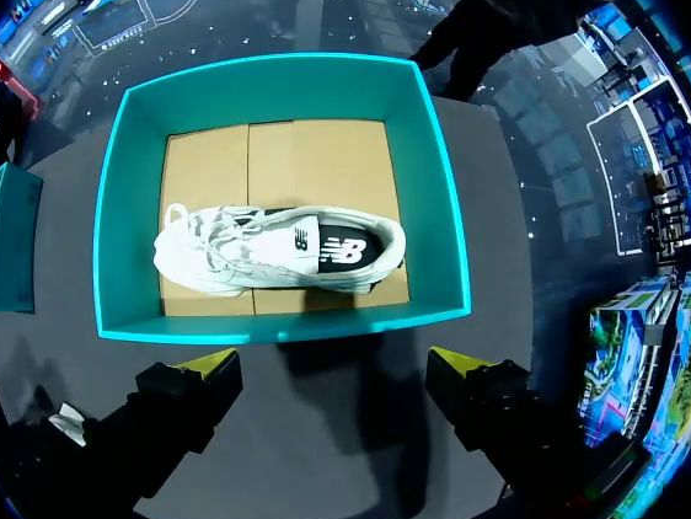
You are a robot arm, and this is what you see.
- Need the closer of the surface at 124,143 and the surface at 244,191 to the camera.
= surface at 124,143
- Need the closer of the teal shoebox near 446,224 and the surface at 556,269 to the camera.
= teal shoebox near 446,224
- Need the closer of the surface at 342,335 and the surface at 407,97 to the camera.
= surface at 342,335
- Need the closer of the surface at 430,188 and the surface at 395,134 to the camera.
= surface at 430,188
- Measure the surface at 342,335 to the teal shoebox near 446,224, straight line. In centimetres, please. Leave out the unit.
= 14.8
